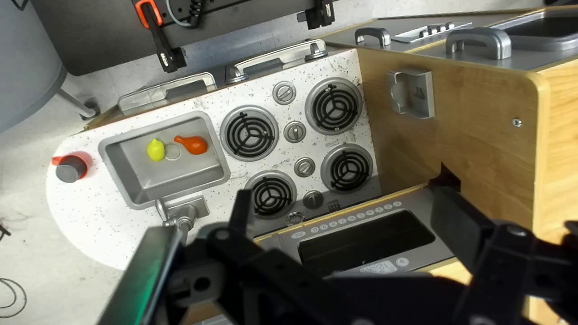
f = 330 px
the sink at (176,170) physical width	24.8 centimetres
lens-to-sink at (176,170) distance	82.0 centimetres
